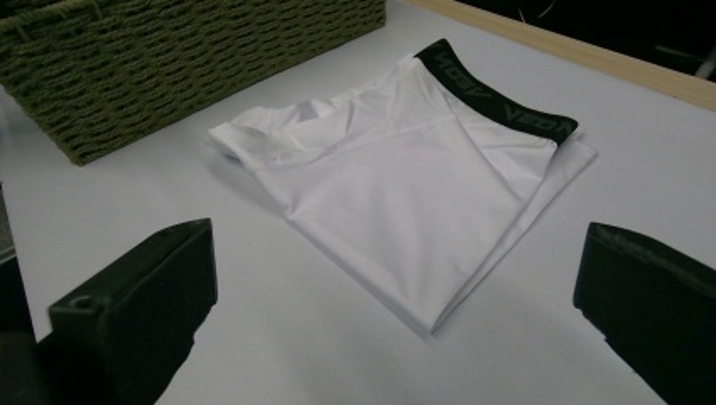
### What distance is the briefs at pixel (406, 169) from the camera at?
Roughly 11.2 in from the viewpoint.

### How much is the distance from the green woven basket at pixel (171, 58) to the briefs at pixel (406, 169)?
~9.2 in

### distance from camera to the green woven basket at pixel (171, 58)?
The green woven basket at pixel (171, 58) sits about 12.9 in away.

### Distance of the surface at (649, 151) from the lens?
It's about 11.5 in away.

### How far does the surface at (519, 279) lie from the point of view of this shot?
About 8.8 in from the camera.

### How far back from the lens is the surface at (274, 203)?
11.0 in or so.

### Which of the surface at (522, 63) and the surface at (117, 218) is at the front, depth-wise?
The surface at (117, 218) sits closer.

